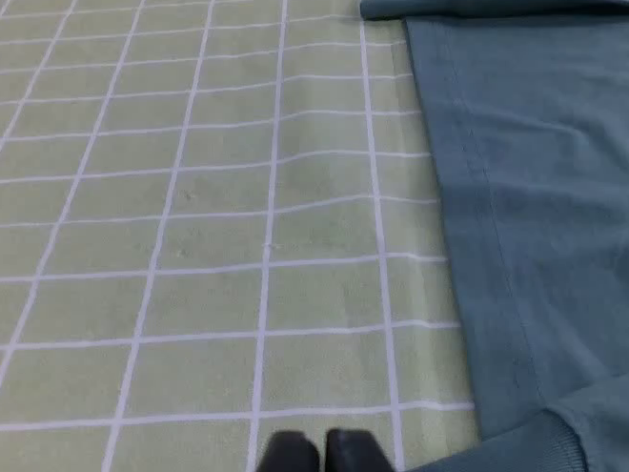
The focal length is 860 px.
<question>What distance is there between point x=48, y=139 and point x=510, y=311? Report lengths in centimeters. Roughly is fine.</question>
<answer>26 centimeters.</answer>
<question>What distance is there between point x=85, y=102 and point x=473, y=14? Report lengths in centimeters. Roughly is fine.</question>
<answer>23 centimeters.</answer>
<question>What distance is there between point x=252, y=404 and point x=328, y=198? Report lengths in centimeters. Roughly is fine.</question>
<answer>12 centimeters.</answer>
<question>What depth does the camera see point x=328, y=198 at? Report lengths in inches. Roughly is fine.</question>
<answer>15 inches.</answer>
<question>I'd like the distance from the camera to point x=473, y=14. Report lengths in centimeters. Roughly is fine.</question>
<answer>52 centimeters.</answer>
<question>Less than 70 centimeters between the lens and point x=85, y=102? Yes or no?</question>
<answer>Yes.</answer>
